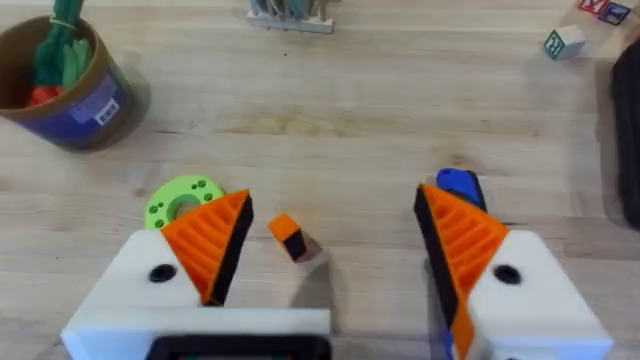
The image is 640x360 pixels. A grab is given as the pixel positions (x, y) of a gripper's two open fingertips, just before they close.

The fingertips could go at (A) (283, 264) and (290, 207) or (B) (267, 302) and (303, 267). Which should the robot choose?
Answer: A

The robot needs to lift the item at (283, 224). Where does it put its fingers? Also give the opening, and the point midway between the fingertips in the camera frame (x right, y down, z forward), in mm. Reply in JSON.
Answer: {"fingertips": [[268, 248], [304, 220]], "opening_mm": 42, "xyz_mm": [-35, 56, 344]}

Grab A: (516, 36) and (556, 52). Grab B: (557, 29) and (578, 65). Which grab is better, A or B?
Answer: B

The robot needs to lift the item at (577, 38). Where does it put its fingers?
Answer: [[542, 37], [582, 54]]

